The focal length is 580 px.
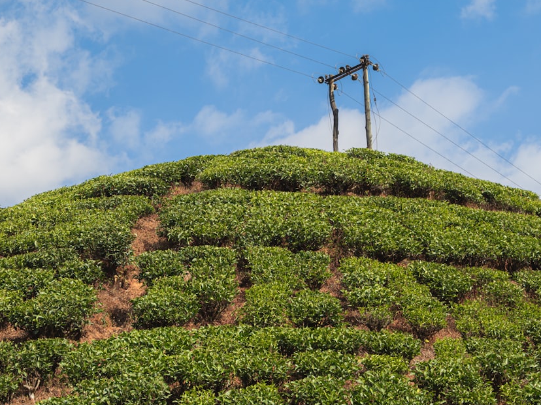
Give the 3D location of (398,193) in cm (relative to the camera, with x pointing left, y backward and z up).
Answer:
(-461, -2107, 33)

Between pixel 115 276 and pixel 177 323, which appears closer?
pixel 177 323

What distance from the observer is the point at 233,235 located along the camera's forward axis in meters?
16.5

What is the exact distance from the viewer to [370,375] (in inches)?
417

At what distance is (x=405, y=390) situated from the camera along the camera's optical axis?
1027cm

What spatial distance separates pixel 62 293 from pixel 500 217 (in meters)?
14.1

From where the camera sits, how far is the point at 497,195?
2203 cm

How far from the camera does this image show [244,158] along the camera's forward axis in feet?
72.7

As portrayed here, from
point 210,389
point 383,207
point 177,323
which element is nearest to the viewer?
point 210,389

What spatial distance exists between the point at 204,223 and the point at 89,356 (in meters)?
6.42

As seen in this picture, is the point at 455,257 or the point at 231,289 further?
the point at 455,257

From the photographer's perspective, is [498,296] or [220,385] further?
[498,296]

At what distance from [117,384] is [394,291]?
7026 millimetres

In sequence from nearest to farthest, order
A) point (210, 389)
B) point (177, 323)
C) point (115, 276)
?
point (210, 389), point (177, 323), point (115, 276)

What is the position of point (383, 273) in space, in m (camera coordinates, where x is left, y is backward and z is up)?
(-2.86, -14.84, -1.81)

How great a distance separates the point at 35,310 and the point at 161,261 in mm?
3506

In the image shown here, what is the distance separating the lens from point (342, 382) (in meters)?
10.6

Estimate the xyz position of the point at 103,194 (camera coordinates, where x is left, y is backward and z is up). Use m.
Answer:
(5.90, -20.36, 0.28)

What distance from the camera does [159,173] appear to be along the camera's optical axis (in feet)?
70.3

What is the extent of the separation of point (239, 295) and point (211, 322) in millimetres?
1276

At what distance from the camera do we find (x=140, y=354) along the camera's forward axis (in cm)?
1111

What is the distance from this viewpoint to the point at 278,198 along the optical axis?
1881 cm

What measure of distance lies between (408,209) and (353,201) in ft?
5.82
